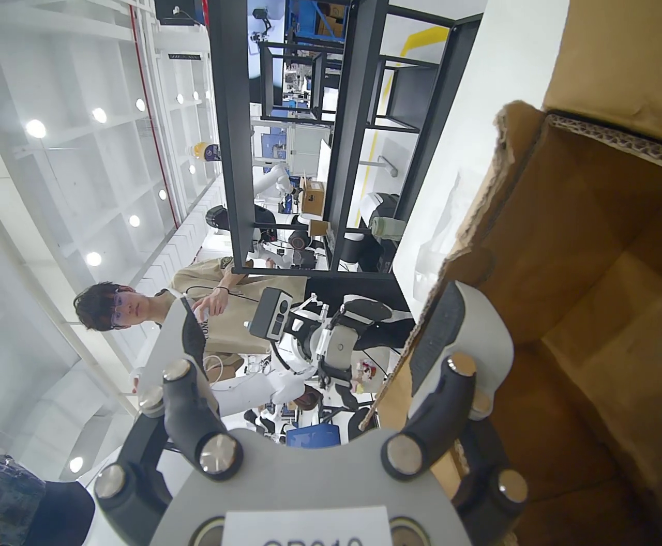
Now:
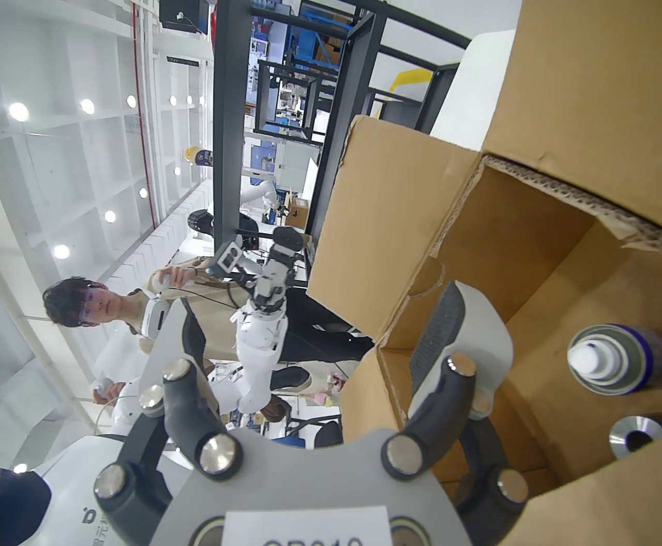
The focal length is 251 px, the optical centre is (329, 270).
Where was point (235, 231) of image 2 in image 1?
[252, 225]
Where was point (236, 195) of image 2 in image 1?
[248, 187]
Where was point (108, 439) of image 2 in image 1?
hidden
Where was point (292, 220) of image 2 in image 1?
[308, 205]
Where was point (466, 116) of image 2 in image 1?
[498, 72]
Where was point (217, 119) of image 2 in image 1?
[220, 110]
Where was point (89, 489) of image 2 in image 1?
hidden
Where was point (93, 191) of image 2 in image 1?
[116, 197]
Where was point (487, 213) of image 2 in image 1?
[552, 188]
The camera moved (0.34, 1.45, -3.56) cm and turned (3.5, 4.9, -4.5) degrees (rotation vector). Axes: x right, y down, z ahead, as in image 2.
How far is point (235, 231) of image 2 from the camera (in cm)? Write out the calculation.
Same point in image 1: (252, 225)
Lens distortion: small
With the camera's turn undone = (252, 225) rotated by (-3.5, -4.9, 4.5) degrees = (232, 233)
Disparity in x = 232 − 235 = -3 px, too small to triangulate
Depth ≈ 98.0 cm
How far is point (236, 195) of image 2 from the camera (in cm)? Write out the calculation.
Same point in image 1: (248, 187)
Lens distortion: small
With the camera's turn undone = (248, 187) rotated by (-3.5, -4.9, 4.5) degrees = (232, 194)
Disparity in x = 232 − 236 = -4 px, too small to triangulate
Depth ≈ 88.4 cm
